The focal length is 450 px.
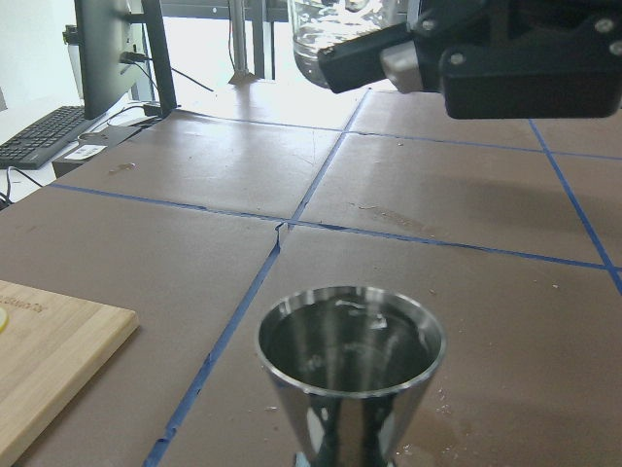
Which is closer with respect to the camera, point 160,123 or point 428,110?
point 160,123

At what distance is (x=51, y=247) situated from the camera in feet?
1.824

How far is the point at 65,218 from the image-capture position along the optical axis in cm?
61.8

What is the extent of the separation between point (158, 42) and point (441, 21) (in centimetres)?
103.6

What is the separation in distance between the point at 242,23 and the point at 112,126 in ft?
1.622

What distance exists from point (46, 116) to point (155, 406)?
120.0 centimetres

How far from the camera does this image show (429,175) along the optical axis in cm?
77.0

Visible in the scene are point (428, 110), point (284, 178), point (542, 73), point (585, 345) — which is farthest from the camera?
point (428, 110)

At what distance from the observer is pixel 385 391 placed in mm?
121

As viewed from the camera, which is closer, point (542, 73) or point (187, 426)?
point (542, 73)

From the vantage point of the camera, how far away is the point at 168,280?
50.6 centimetres

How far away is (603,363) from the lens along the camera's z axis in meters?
0.411

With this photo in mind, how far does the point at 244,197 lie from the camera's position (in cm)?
68.8

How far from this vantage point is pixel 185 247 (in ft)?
1.846

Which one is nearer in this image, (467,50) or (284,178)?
(467,50)

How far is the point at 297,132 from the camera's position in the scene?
945mm

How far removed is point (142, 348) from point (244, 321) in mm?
97

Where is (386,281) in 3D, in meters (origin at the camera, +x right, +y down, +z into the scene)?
(0.085, 0.051, 0.512)

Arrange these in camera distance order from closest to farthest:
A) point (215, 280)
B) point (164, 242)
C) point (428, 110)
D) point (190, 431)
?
1. point (190, 431)
2. point (215, 280)
3. point (164, 242)
4. point (428, 110)

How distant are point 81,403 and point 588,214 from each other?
0.680m

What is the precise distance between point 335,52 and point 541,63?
7.9cm

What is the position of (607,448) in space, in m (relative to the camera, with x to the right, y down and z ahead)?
(0.223, 0.160, 0.338)

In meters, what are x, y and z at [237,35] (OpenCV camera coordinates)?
(-0.211, -0.572, 1.288)
